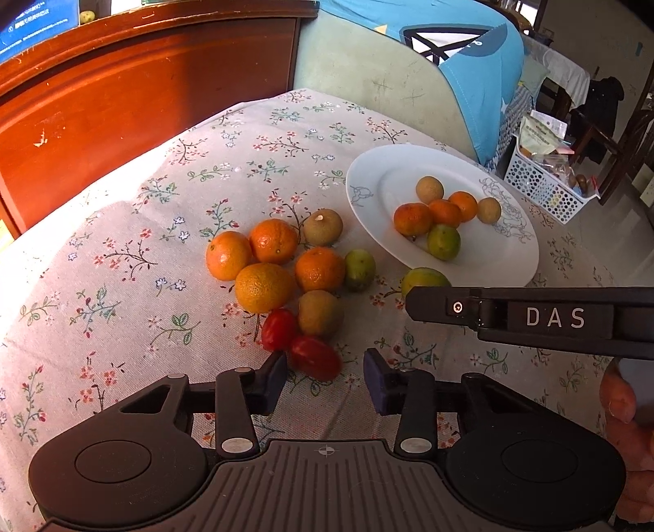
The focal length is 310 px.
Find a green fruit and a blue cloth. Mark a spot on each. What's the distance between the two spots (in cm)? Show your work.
Green fruit: at (360, 268), depth: about 19.8 cm
Blue cloth: at (470, 70), depth: about 27.6 cm
Offset across the image: about 29.4 cm
Depth offset = 27.6 - 19.8 = 7.8 cm
Total distance = sqrt(offset across the image^2 + depth offset^2) = sqrt(29.4^2 + 7.8^2) = 30.4 cm
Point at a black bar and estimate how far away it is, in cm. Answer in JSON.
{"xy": [531, 317], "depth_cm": 7.9}
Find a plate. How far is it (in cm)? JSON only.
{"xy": [368, 172], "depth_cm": 28.0}
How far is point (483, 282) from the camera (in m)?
0.220
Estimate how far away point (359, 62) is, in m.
0.353
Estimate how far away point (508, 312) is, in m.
0.087
